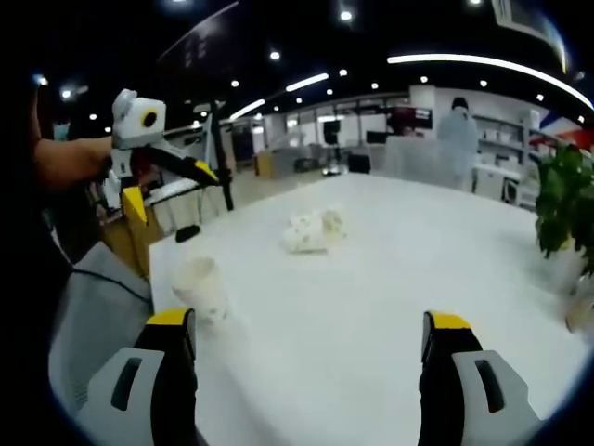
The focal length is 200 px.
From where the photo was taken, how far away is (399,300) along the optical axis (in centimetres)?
27.0

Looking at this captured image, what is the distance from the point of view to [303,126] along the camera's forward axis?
535.4cm

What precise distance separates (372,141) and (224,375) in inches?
209.37

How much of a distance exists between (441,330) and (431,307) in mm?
215

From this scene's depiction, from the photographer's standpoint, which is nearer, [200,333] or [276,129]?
[200,333]

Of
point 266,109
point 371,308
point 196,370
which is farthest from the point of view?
point 266,109

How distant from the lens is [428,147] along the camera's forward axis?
34.80 inches

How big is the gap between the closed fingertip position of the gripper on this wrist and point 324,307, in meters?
0.170

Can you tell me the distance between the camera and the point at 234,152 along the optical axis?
541.8cm

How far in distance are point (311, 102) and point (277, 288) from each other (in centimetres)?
606.8

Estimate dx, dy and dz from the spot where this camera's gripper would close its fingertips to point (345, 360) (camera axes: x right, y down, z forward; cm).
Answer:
(3.6, 10.7, 6.6)

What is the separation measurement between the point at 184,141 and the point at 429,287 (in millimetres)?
6674

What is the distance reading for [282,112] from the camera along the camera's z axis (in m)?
5.180

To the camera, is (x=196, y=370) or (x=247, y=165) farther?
(x=247, y=165)

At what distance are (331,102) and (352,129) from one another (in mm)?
1032

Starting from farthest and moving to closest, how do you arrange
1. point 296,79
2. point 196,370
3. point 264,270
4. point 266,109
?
point 266,109, point 296,79, point 264,270, point 196,370

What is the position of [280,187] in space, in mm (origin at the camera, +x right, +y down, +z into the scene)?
(-570, -866, 4339)

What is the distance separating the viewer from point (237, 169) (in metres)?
5.616

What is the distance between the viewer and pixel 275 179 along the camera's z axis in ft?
16.951

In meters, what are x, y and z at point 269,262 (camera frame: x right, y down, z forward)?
(-0.078, 0.078, 0.409)

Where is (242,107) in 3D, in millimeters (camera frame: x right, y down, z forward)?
(-1908, -3562, 4918)

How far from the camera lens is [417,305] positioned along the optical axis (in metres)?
0.253

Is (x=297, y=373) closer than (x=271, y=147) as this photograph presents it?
Yes

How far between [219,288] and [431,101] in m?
5.419

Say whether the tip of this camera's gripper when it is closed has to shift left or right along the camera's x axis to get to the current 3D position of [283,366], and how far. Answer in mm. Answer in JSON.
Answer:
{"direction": "left", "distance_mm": 39}

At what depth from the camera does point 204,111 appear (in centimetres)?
471.4

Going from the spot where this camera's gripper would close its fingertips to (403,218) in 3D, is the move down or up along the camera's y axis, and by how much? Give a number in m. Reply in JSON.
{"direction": "up", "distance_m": 0.076}
